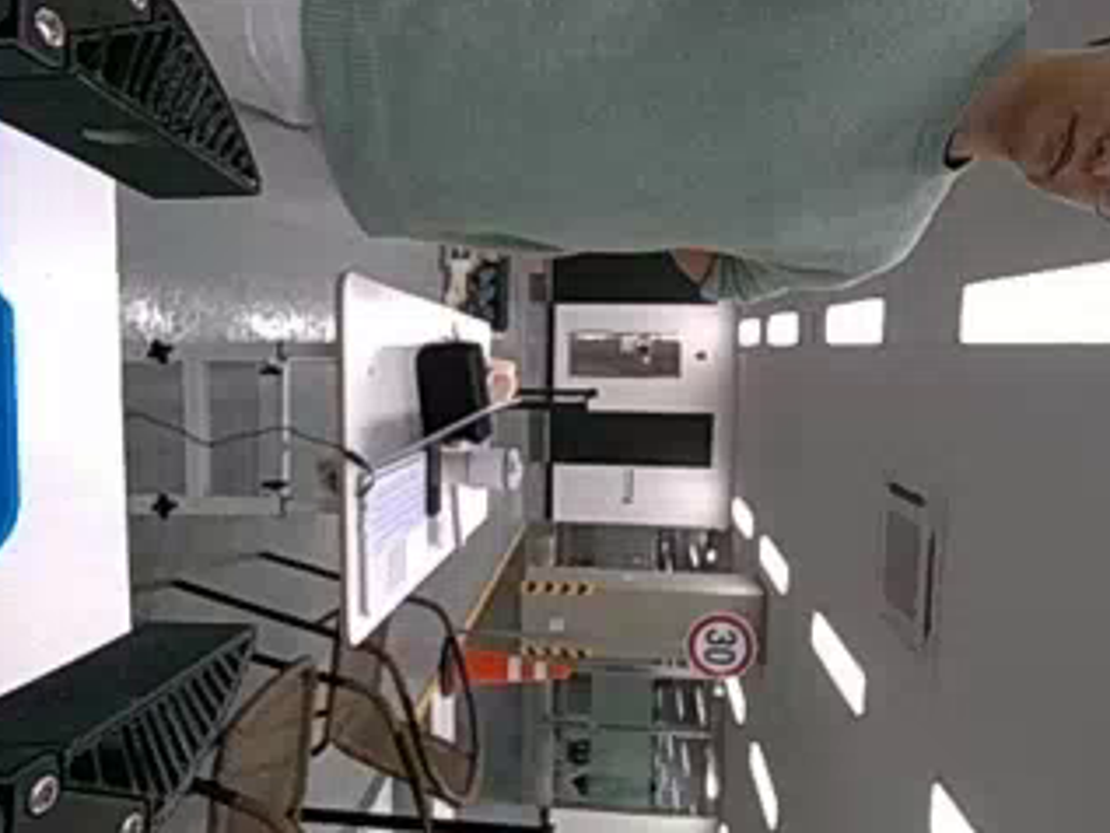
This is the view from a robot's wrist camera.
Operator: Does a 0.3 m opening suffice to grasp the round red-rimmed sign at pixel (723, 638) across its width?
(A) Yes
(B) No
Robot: B
